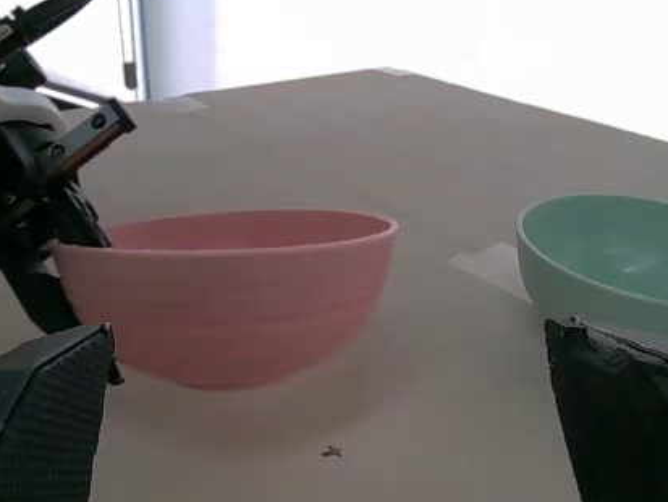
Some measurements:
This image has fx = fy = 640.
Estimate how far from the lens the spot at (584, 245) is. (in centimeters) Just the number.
38.7
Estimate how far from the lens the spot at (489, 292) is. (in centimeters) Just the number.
38.7
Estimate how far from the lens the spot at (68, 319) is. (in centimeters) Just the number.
25.3
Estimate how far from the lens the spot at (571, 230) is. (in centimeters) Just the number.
38.4
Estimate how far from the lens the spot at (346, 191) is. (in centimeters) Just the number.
51.9
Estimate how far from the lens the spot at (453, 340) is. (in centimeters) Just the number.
33.9
